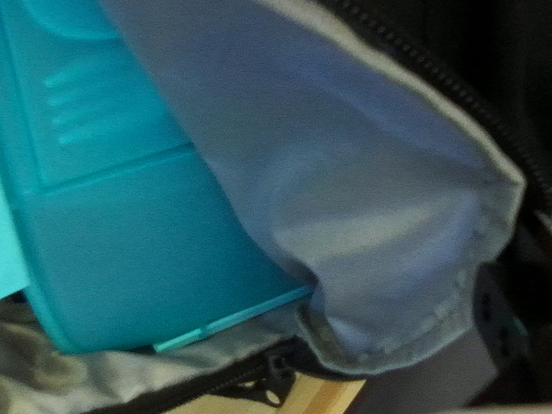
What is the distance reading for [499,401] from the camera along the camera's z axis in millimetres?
106

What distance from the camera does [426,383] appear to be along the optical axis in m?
0.663

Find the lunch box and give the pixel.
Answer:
[114,234]

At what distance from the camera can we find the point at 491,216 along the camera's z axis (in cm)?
15.0

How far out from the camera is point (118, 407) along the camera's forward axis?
0.224 metres

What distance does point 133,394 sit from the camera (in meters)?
0.226
